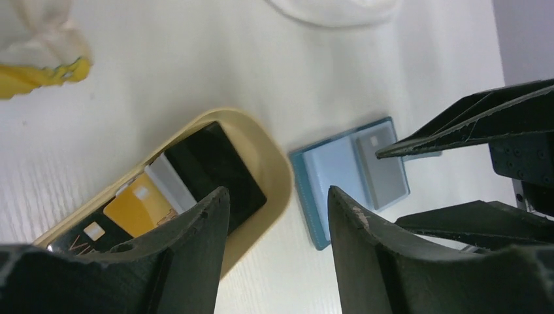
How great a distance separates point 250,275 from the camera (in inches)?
10.19

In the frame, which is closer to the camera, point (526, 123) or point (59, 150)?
point (526, 123)

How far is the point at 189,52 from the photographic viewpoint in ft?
0.788

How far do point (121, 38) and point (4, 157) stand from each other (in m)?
0.113

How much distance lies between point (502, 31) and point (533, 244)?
1.736 feet

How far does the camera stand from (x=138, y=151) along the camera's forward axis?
21.9cm

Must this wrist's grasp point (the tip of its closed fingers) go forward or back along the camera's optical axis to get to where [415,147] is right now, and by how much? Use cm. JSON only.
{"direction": "forward", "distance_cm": 2.9}

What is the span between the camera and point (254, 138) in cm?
24.7

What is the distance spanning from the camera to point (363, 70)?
1.106ft

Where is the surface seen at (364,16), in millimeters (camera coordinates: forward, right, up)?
(294, 87, 149)

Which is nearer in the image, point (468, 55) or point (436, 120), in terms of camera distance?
point (436, 120)

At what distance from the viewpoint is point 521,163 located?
174mm

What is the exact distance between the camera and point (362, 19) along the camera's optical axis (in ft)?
0.969

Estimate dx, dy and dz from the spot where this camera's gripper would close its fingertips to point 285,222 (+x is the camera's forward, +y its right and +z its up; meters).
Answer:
(0.129, 0.006, -0.045)

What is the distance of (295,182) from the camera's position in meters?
0.286

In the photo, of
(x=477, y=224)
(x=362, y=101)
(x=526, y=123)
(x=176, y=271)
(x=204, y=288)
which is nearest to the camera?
(x=176, y=271)

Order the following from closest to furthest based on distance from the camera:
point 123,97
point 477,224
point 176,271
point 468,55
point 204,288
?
point 176,271, point 204,288, point 477,224, point 123,97, point 468,55

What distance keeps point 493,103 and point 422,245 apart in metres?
0.142

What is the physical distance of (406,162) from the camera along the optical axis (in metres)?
0.366

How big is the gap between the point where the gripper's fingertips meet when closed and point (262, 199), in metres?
0.109

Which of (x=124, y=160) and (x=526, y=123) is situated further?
(x=124, y=160)

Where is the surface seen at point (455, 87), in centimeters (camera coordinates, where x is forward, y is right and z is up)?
(42.9, 26.7, 10.8)

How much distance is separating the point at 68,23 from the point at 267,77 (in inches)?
6.27

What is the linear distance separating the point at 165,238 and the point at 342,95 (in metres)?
0.274

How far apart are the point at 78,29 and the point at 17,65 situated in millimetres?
47

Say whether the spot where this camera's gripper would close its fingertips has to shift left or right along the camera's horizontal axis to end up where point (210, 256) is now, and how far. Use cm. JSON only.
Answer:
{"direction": "left", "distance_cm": 2.5}

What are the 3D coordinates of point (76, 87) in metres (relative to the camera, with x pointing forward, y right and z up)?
(0.201, -0.148, 0.051)
